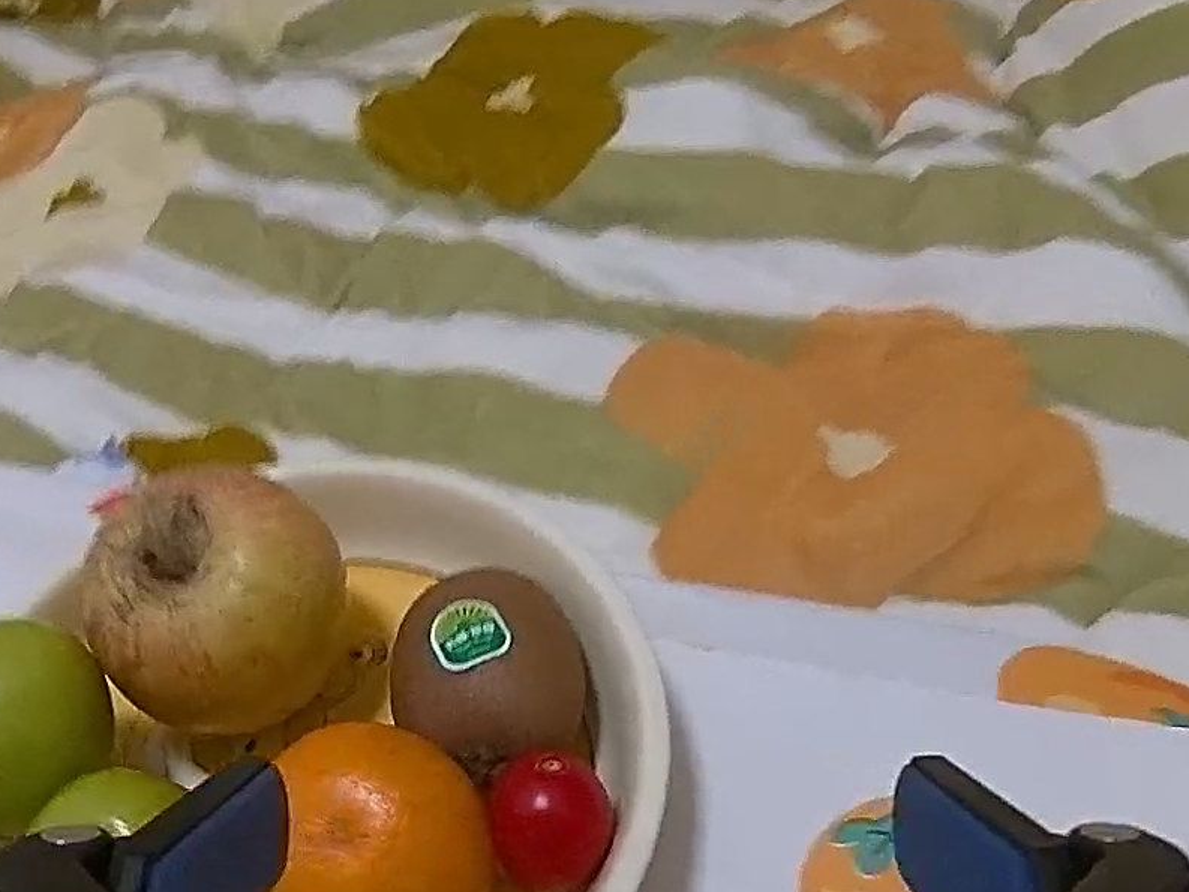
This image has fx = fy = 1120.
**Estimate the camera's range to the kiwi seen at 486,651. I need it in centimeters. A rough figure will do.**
The camera is 26 cm from the kiwi seen at 486,651.

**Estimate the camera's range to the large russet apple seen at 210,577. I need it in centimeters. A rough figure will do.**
The camera is 26 cm from the large russet apple seen at 210,577.

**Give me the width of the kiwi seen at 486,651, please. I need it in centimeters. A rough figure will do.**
5 cm wide.

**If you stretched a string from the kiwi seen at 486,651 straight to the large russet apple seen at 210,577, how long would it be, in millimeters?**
Roughly 69 mm in a straight line.

